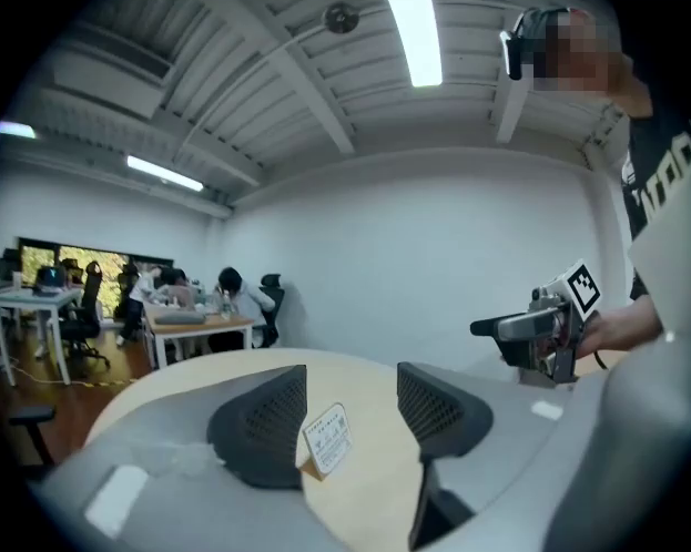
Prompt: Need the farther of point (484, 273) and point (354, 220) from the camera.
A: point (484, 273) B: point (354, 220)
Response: B: point (354, 220)

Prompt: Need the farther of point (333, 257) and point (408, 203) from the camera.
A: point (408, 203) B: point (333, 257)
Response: B: point (333, 257)

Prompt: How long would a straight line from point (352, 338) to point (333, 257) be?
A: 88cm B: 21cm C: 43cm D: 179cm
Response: A: 88cm

